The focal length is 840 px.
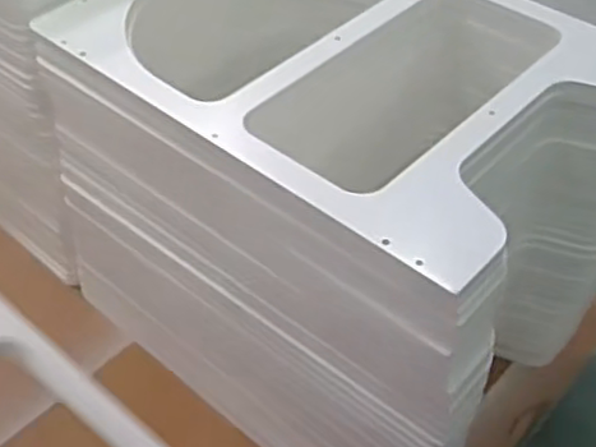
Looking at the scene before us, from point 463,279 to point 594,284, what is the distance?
1.761 ft

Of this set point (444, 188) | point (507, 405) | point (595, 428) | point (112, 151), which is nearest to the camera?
point (444, 188)

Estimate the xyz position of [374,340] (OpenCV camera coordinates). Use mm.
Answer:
(70, 107, 775)

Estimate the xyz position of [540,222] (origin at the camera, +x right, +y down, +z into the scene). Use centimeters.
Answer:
(27.7, -0.1, 95.8)

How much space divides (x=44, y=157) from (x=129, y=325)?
0.256m

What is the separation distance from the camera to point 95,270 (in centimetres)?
115.0

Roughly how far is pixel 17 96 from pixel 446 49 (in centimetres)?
53.2

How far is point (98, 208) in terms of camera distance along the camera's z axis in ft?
3.427

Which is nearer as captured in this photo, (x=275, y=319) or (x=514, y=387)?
(x=275, y=319)

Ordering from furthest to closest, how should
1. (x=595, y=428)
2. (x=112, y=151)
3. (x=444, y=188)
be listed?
(x=595, y=428), (x=112, y=151), (x=444, y=188)

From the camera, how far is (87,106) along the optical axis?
94.1 cm

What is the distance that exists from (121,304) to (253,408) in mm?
254

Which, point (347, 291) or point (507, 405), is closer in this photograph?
point (347, 291)

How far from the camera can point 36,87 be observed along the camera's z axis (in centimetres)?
97.3

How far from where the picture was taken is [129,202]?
3.219 ft

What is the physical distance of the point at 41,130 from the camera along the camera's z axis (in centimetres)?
101.8

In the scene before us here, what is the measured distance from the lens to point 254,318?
90.6 centimetres

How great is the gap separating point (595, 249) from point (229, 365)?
1.545ft

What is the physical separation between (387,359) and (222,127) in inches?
10.32

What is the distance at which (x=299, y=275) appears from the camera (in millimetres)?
817

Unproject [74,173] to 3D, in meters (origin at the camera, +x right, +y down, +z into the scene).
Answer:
(-0.277, -0.063, 1.031)

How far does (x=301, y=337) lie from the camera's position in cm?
86.0

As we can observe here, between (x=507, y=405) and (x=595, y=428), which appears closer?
(x=507, y=405)
